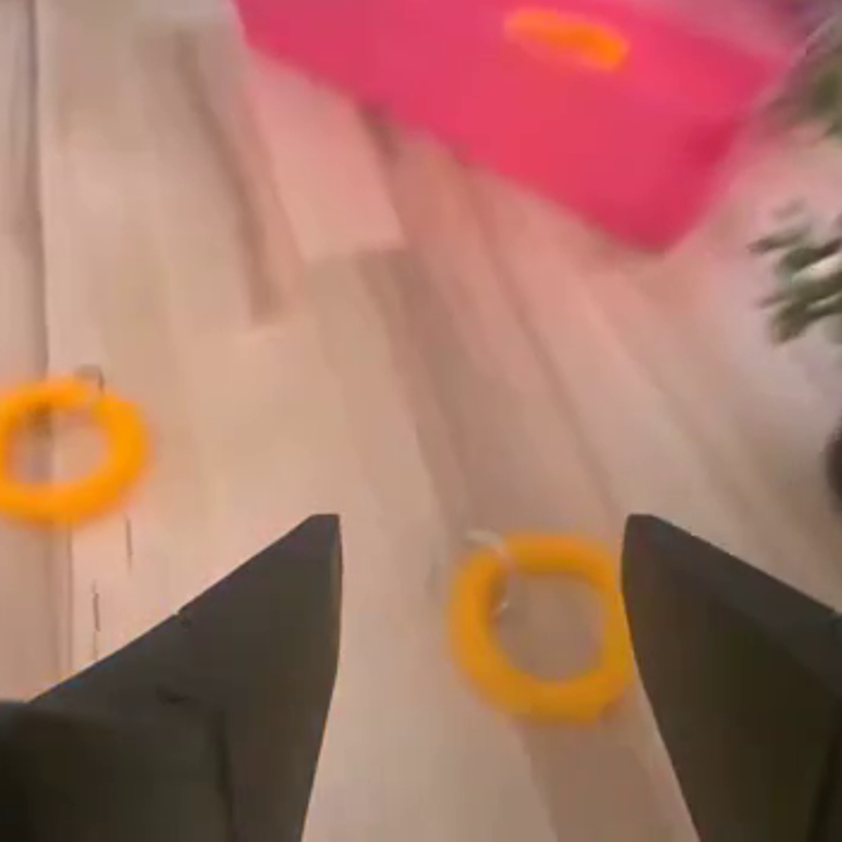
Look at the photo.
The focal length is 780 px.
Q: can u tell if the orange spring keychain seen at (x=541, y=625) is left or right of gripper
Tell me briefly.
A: From what I can see, right.
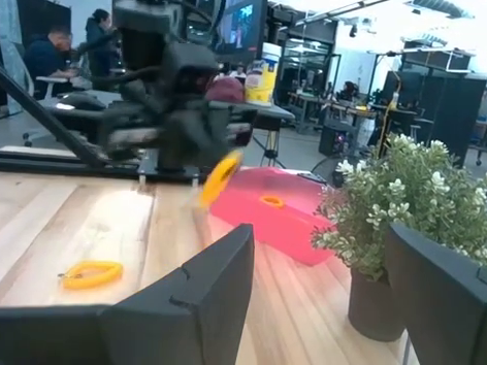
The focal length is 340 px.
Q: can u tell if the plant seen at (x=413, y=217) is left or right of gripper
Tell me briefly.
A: From what I can see, right.
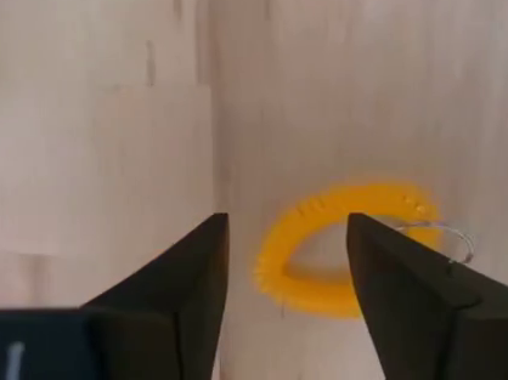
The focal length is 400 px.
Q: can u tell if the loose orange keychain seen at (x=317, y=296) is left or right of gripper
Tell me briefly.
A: From what I can see, right.
